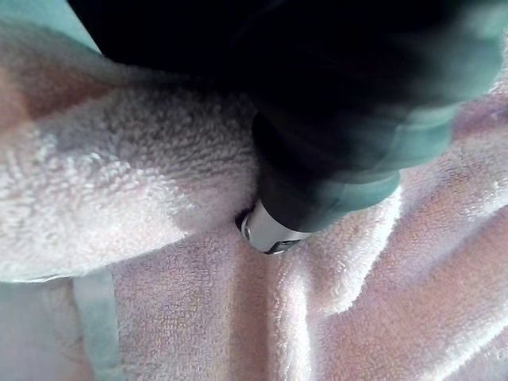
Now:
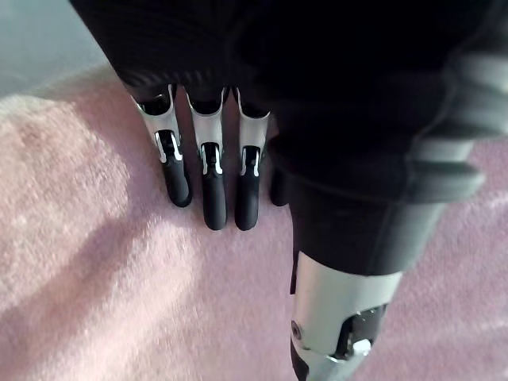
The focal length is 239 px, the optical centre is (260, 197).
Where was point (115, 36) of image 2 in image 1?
on the gripper
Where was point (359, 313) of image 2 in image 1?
moved
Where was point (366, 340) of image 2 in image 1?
moved
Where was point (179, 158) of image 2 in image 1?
moved
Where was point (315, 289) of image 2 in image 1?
moved
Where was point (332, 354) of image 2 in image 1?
moved
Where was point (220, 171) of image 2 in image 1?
moved
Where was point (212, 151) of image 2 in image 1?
moved
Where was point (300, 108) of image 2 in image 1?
on the gripper
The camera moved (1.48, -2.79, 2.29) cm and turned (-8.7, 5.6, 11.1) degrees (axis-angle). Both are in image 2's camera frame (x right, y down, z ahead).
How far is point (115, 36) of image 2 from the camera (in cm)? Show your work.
In image 1: it moves with the camera, so can't triangulate
Estimated depth ~ 6.2 cm
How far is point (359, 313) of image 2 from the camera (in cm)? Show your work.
In image 1: it moved, so can't triangulate
Estimated depth ~ 6.2 cm
